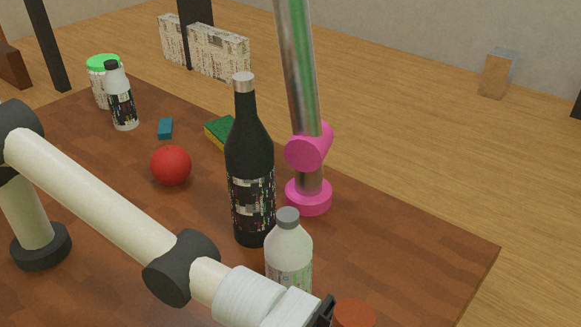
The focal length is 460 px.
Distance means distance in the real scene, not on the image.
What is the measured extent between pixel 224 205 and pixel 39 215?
30.7cm

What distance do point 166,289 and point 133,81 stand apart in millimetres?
865

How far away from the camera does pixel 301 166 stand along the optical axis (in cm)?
76.9

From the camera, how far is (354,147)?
2397 mm

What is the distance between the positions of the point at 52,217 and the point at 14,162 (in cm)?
29.5

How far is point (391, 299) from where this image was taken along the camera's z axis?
2.250ft

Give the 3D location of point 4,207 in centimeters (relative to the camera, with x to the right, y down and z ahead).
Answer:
(-42.5, 6.5, 66.9)

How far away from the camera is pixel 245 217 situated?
72.7 centimetres

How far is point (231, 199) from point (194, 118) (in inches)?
17.36

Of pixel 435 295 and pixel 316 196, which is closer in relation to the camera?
pixel 435 295

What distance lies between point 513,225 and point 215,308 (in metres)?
1.754

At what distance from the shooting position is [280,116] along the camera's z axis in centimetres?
265.5

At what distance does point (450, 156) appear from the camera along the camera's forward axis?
232.7cm

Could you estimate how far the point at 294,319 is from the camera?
497 millimetres

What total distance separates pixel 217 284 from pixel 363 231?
1.129 feet

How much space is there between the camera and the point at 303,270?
0.604m

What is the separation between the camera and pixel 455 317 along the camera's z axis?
0.661m

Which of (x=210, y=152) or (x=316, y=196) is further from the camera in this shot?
(x=210, y=152)

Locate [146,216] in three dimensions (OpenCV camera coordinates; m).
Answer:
(-0.183, 0.068, 0.576)

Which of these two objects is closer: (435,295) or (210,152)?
(435,295)

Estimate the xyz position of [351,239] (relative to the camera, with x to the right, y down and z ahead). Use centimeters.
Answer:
(10.4, 13.1, 78.4)

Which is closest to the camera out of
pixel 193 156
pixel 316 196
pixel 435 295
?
pixel 435 295

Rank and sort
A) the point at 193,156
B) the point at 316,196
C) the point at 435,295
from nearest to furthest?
the point at 435,295
the point at 316,196
the point at 193,156
